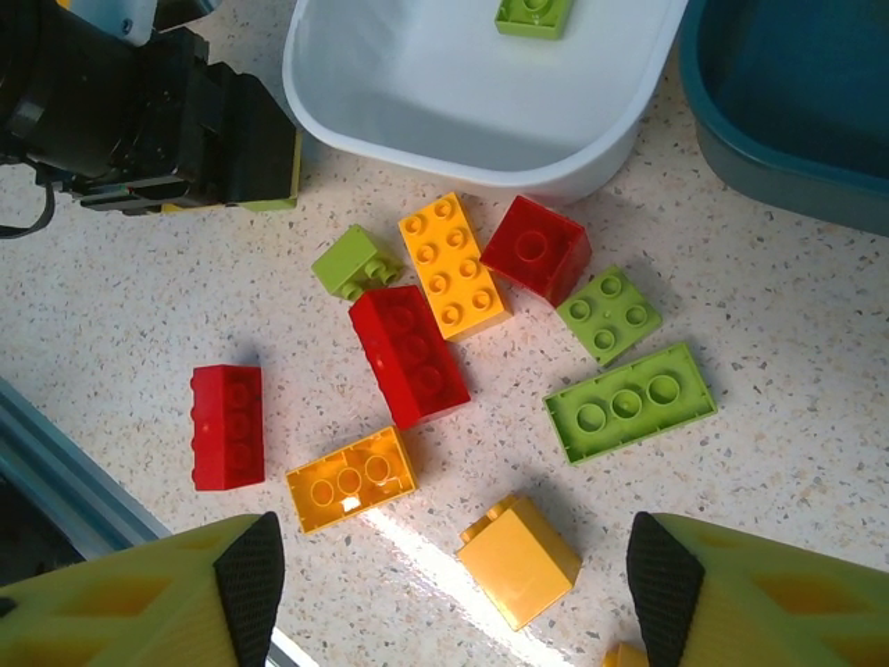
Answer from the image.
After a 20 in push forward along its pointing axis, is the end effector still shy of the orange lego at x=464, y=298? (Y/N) N
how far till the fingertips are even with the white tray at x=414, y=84 roughly 25.1 cm
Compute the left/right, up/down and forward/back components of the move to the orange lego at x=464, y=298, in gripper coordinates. 0.6 cm to the right / 2.1 cm down / 16.4 cm forward
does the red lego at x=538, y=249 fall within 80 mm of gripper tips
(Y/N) N
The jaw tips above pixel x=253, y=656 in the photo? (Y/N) Y
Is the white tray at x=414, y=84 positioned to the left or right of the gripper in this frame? left
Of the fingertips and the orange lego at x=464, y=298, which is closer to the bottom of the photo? the fingertips
